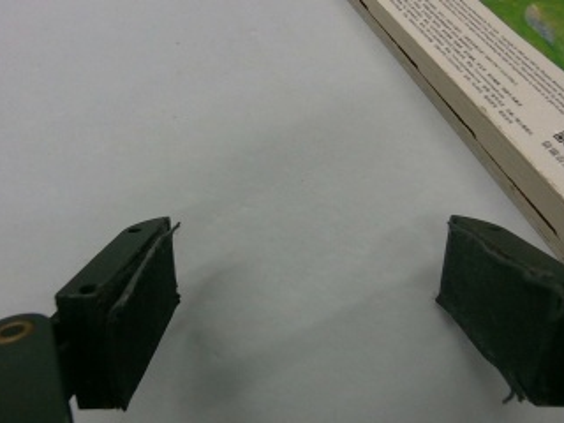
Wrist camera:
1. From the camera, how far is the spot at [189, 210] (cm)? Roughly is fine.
13 cm
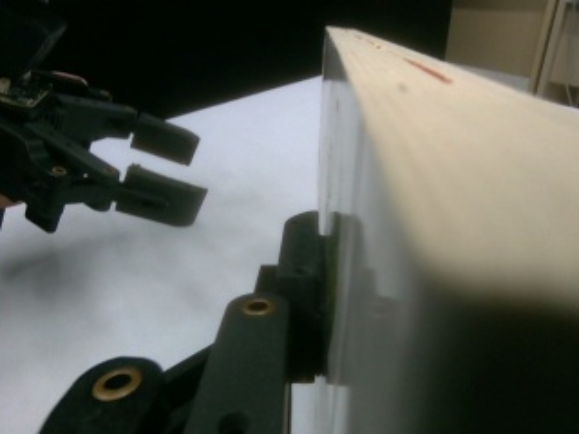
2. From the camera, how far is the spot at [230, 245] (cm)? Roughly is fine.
26 cm
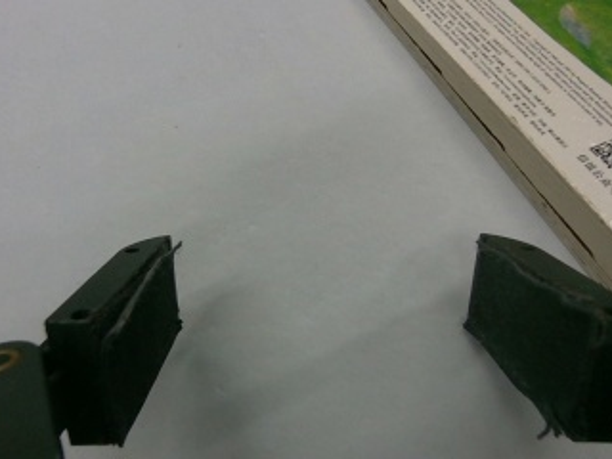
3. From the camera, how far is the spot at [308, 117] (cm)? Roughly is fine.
14 cm
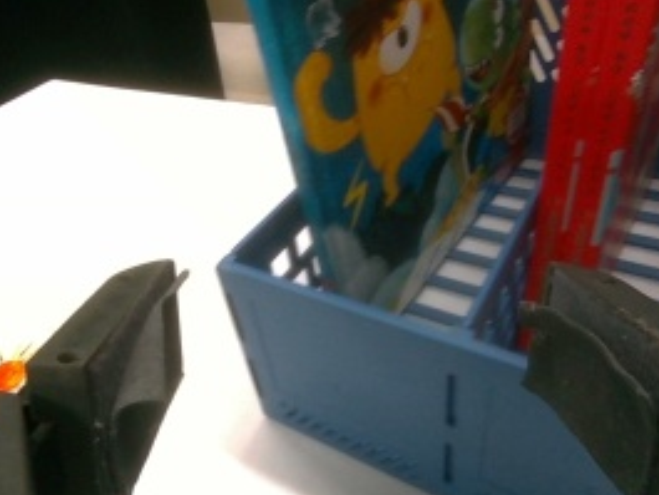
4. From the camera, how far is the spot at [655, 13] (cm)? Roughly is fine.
14 cm
